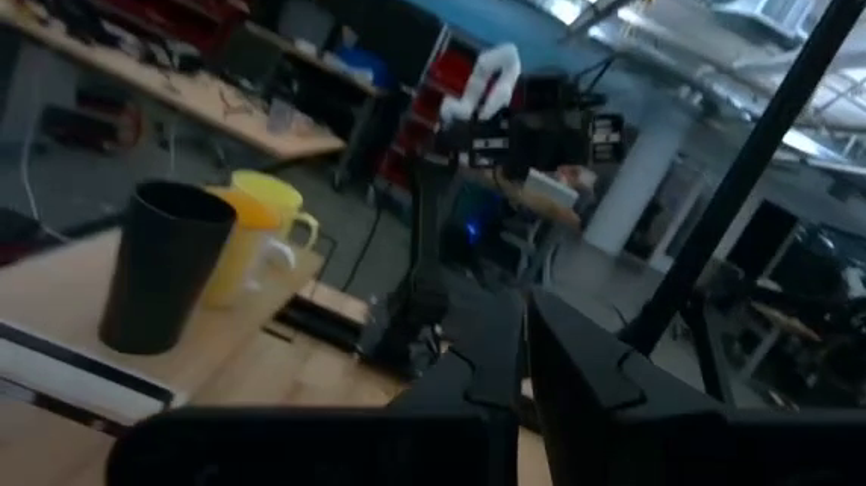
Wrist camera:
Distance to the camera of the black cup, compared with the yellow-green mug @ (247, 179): closer.
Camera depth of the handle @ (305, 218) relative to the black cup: farther.
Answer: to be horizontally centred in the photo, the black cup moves right.
